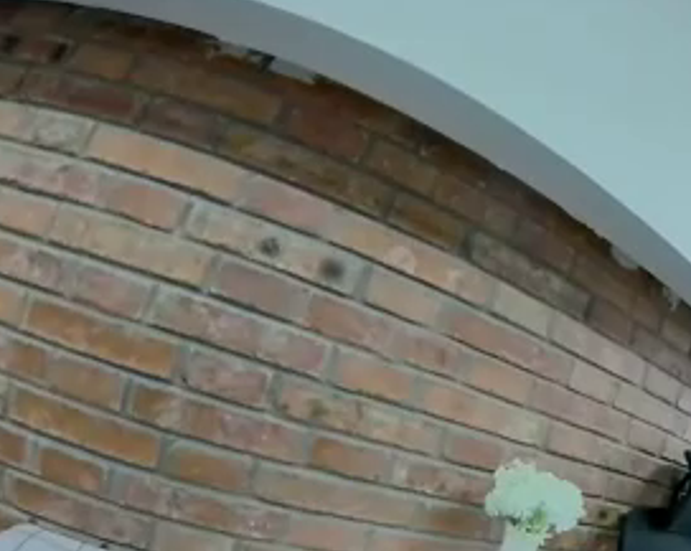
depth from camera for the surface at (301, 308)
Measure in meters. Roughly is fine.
about 0.53 meters
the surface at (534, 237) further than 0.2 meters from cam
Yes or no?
yes
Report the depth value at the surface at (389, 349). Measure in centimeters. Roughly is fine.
about 53 centimeters
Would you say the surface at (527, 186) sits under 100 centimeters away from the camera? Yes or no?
yes
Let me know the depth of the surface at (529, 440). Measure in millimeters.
about 518 millimeters
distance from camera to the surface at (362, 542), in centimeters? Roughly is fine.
about 48 centimeters
